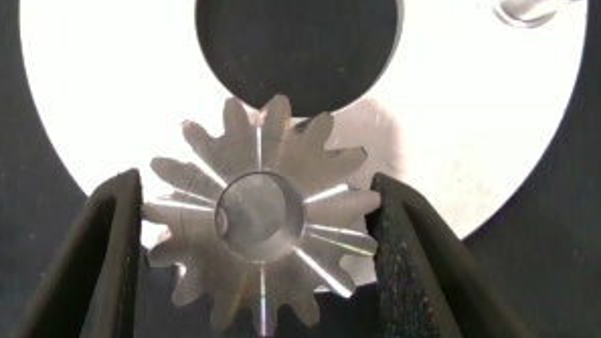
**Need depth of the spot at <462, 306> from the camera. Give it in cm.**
10.0 centimetres

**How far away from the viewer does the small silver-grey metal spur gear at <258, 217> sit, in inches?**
4.7 inches

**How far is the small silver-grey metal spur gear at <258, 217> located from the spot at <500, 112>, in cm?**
7.9 centimetres

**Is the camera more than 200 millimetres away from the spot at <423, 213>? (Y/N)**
N

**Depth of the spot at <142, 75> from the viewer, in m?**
0.159 metres

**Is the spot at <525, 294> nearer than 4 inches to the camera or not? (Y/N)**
N

